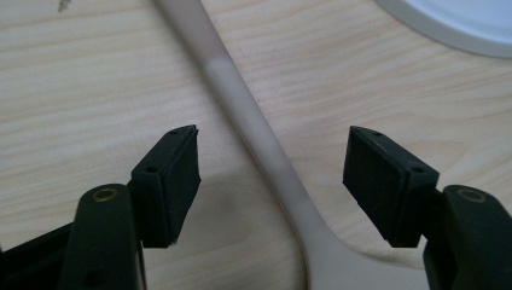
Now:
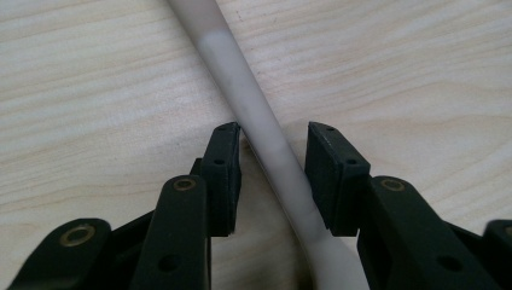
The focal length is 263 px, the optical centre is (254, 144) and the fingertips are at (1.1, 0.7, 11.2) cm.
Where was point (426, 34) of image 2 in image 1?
[393, 75]
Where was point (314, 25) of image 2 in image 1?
[304, 64]
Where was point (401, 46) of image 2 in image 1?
[373, 83]
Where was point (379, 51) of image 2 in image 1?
[357, 86]
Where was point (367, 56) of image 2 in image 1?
[347, 90]
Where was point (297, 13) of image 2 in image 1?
[290, 53]
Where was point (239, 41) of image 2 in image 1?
[242, 73]
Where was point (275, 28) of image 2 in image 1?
[272, 64]
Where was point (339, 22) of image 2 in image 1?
[324, 62]
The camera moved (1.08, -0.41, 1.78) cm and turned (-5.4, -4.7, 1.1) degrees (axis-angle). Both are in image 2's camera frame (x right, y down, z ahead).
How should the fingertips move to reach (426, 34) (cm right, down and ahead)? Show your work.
In image 1: (393, 75)
Lens distortion: small
With the camera's turn undone = (393, 75) rotated by (5.4, 4.7, -1.1) degrees = (425, 40)
Shift in y = 40 - 34 = 6 px, too small to triangulate
Depth ≈ 11.9 cm
Right of the camera ≈ 7.9 cm
Down from the camera ≈ -5.1 cm
Offset = (right, down, depth) - fingertips = (7.9, -5.1, 11.9) - (1.1, 0.7, 11.2) = (6.8, -5.8, 0.7) cm
Between the fingers? no
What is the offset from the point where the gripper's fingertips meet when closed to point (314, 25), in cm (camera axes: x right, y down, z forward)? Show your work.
In image 1: (304, 64)
Lens distortion: small
With the camera's turn undone = (304, 64) rotated by (5.4, 4.7, -1.1) degrees = (327, 33)
Shift in x = 327 - 314 = 13 px
Pixels from centre = 327 - 254 = 73 px
Depth = (focal length × move right - pixels from centre × move ahead) / shift = (263 × 1.08 - 73 × 1.78) / 13 = (284.04 - 129.94) / 13 = 154.1 / 13 = 11.9 cm
Right of the camera = (x - centre x) × depth / focal length = (314 - 254) × 11.9 / 263 = 2.7 cm
Down from the camera = (y - centre y) × depth / focal length = (25 - 144) × 11.9 / 263 = -5.4 cm
Offset = (right, down, depth) - fingertips = (2.7, -5.4, 11.9) - (1.1, 0.7, 11.2) = (1.6, -6.1, 0.7) cm
Between the fingers? no
